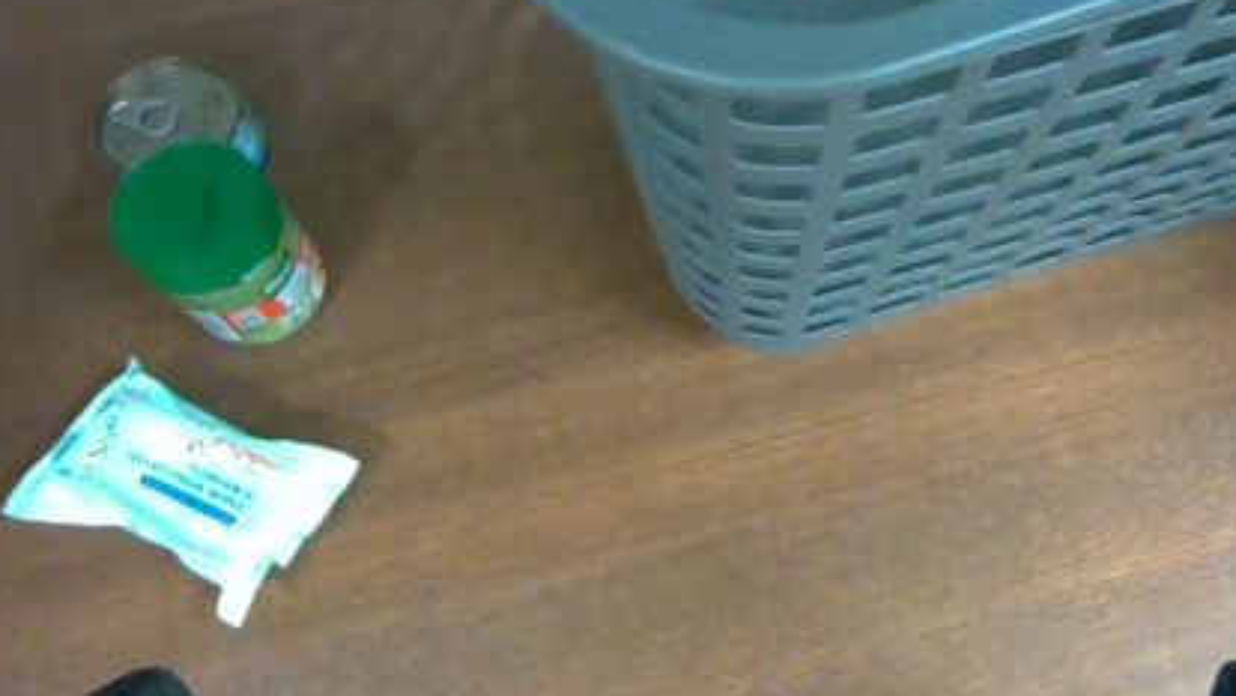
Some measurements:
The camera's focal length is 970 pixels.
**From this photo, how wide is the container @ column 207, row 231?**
About 6.1 cm.

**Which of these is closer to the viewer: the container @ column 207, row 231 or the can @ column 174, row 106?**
That would be the container.

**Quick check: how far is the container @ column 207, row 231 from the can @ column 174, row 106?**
Approximately 12.7 cm.

